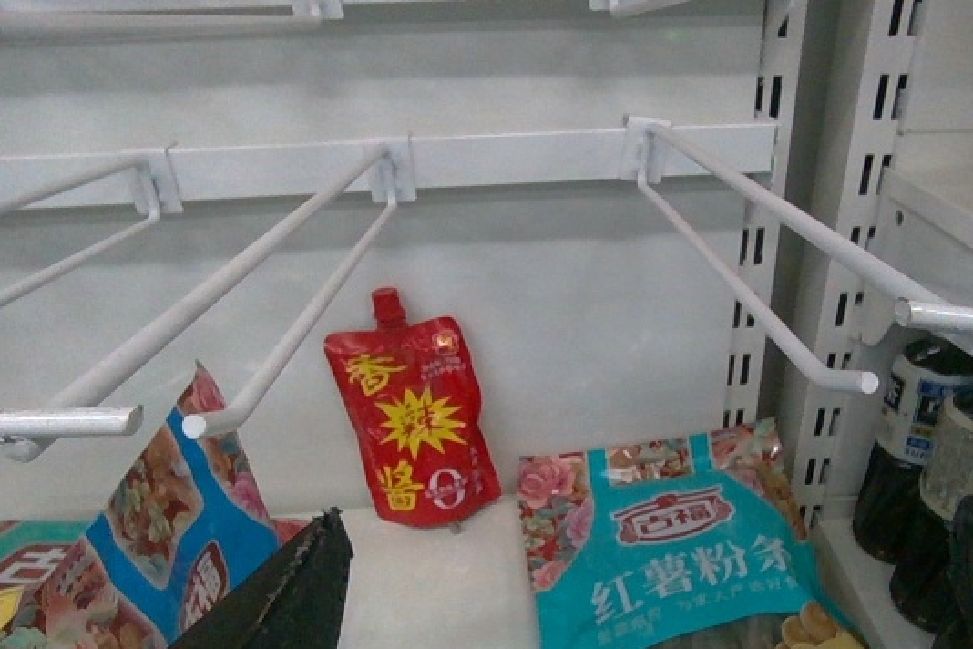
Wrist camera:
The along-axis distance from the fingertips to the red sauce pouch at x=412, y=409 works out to 35 cm.
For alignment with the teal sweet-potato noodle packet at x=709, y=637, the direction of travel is right.
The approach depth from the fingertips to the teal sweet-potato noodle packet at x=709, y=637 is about 19 cm.
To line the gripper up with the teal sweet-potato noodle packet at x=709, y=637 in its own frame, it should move 6 cm to the right and 25 cm down.
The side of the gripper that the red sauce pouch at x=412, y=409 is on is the left.
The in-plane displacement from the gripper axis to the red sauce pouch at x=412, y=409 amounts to 12 cm to the left and 20 cm down.
